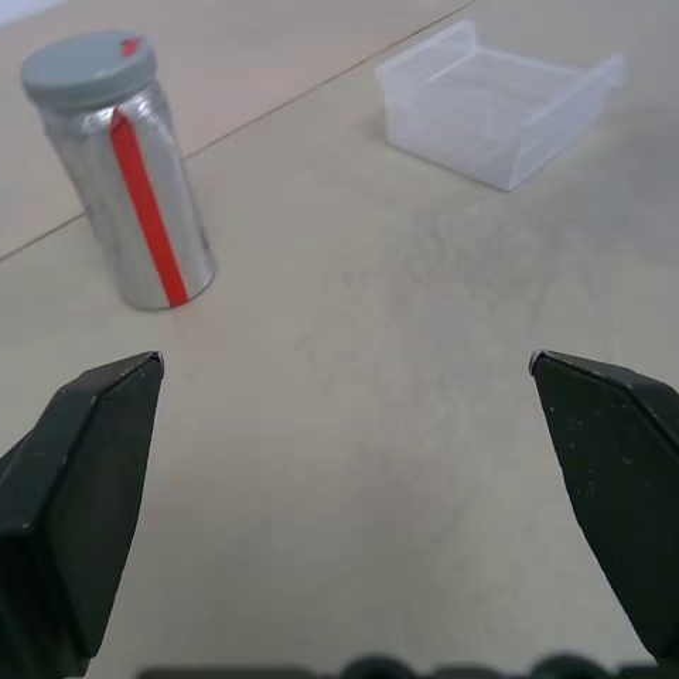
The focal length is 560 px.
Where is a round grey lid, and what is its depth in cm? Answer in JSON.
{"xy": [85, 71], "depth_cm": 19.4}
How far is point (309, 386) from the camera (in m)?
0.22
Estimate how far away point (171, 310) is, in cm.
25.8
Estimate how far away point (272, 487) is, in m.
0.19
